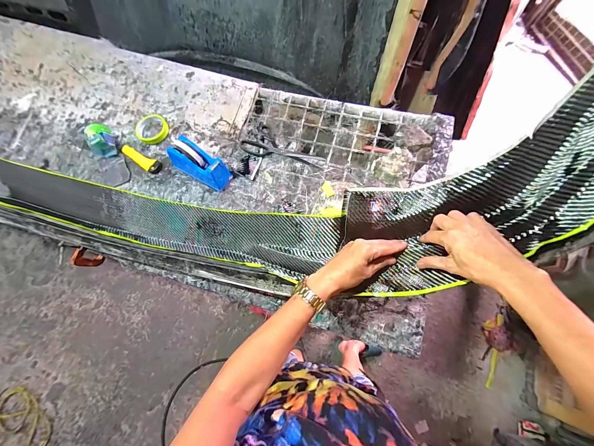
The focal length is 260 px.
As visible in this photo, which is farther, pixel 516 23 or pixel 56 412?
pixel 516 23

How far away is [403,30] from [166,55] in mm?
1307

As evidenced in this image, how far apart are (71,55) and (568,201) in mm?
1362

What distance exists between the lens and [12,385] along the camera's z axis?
1.374 m

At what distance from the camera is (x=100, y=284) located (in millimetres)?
1500

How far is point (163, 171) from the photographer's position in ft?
2.465

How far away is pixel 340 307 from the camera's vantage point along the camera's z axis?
1.990 ft

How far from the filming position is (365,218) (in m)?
0.486

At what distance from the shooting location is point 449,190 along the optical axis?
0.452m

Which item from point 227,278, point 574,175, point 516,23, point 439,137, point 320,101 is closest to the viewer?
point 574,175

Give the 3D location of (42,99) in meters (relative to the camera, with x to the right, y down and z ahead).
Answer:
(-0.841, -0.408, 0.868)

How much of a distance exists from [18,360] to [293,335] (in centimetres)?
184.9

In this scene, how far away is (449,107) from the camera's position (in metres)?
1.420

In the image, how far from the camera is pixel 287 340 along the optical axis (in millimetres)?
389

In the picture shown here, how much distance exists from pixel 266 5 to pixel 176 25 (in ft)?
1.707

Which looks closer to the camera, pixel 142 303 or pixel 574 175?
pixel 574 175

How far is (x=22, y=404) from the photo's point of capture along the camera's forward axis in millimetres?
1354

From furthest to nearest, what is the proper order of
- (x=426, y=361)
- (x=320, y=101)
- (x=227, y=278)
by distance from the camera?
(x=426, y=361), (x=320, y=101), (x=227, y=278)

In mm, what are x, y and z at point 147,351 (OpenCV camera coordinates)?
(-767, 663, 1355)

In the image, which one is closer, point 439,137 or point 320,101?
point 439,137

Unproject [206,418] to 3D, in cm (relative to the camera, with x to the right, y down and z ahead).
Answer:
(-10.5, 22.8, 30.6)

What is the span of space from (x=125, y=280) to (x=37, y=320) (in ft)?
1.689

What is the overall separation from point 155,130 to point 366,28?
3.367ft
